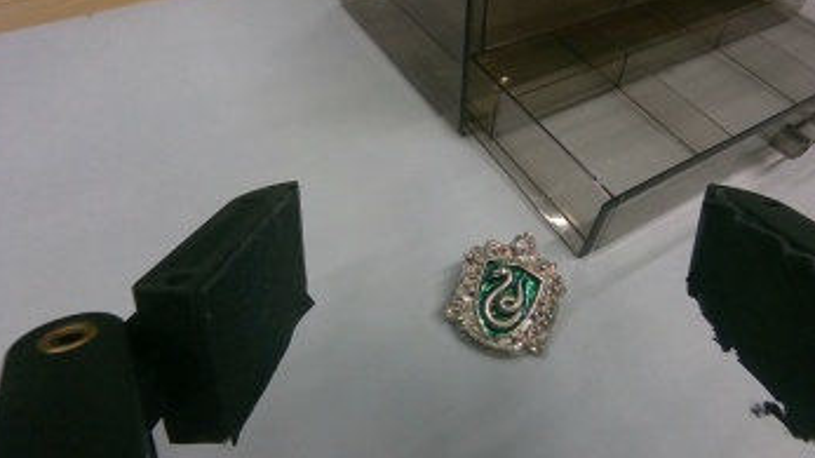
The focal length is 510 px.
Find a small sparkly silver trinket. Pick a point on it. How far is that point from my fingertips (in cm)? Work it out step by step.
Where the fingertips would meet: pixel (494, 229), depth ~ 11.4 cm
Small sparkly silver trinket: pixel (501, 311), depth ~ 15.8 cm
Ahead = object depth - fingertip depth = 15.8 - 11.4 = 4.4 cm
Right of the fingertips ~ 0.6 cm
Down from the fingertips ~ 2.8 cm
Total distance = sqrt(ahead**2 + right**2 + down**2) = sqrt(4.4**2 + 0.6**2 + 2.8**2) = 5.2 cm
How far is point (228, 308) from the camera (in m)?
0.070
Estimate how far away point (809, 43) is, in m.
0.279
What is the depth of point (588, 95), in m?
0.235
